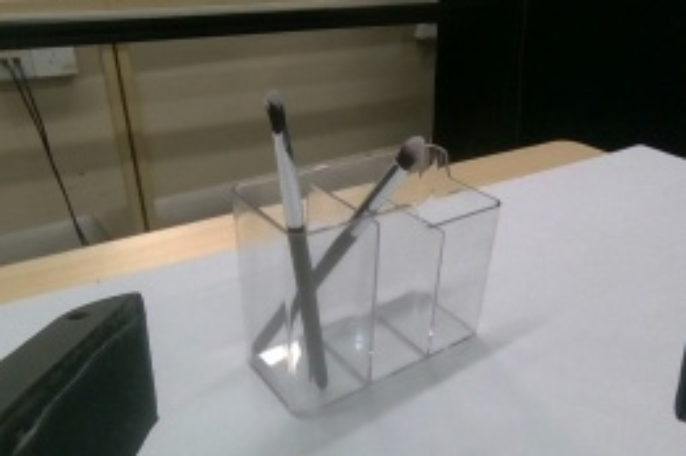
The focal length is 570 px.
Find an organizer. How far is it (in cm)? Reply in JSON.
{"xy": [399, 260], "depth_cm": 26.6}
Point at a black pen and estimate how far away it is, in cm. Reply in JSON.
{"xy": [276, 114], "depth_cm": 19.7}
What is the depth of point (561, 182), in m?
0.56
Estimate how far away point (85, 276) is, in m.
0.42
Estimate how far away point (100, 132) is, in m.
1.34
